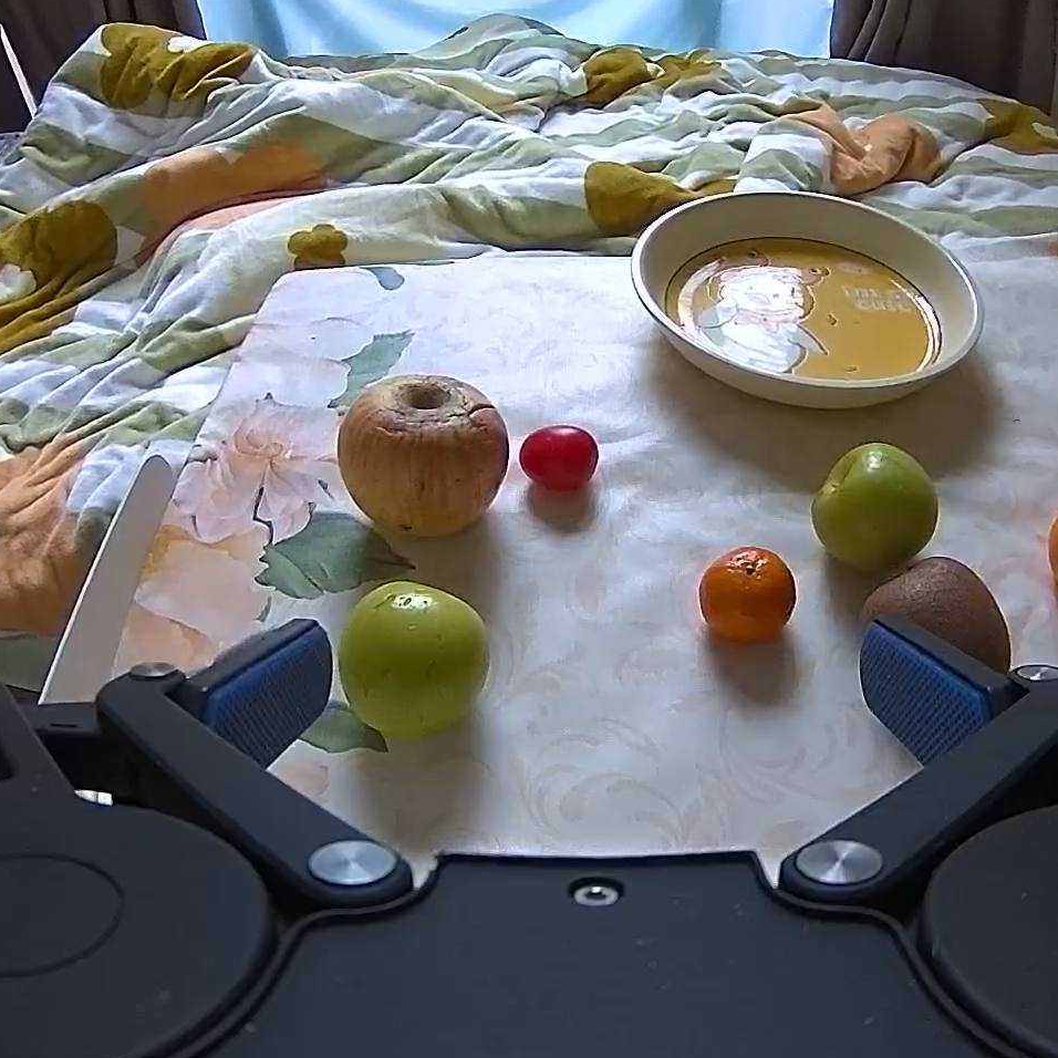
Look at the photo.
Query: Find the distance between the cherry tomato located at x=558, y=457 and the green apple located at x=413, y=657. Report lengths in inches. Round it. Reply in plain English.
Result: The distance from the cherry tomato to the green apple located at x=413, y=657 is 5 inches.
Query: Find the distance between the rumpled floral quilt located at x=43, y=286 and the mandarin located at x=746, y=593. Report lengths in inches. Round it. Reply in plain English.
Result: The distance from the rumpled floral quilt to the mandarin is 36 inches.
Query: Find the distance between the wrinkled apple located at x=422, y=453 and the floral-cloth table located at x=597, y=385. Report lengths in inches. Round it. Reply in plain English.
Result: The distance from the wrinkled apple located at x=422, y=453 to the floral-cloth table is 5 inches.
